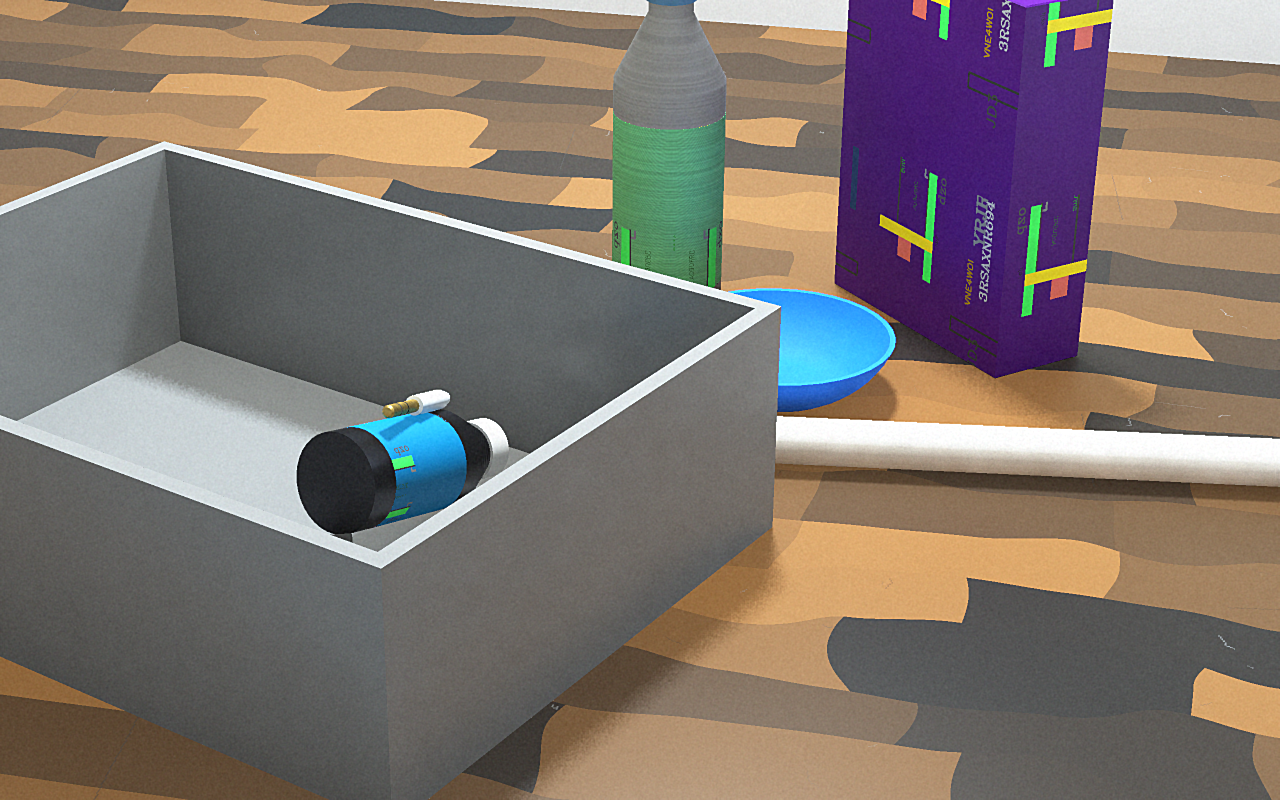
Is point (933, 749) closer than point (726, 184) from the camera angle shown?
Yes

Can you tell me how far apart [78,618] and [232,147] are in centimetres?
69.9

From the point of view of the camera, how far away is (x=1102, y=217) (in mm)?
1548

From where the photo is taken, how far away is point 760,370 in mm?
1112

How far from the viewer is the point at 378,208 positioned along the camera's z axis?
4.018ft

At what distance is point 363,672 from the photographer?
36.07 inches

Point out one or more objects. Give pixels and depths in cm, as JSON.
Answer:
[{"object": "plug", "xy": [417, 404], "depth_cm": 112.4}]

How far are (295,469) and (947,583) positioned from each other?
0.341 metres

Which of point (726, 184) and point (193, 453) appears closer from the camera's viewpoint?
point (193, 453)

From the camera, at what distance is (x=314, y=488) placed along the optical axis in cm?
110.3

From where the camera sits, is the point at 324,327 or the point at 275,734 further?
the point at 324,327

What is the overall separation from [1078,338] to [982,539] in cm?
23.1

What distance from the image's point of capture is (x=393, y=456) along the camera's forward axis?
3.594 ft

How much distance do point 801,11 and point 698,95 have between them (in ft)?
1.985

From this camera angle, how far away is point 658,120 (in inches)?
52.65

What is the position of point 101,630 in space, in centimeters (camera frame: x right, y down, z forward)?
(-23.0, 9.9, 100.2)

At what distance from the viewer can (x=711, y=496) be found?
1.103m

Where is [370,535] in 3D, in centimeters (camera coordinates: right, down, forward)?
(-13.2, 6.6, 114.8)
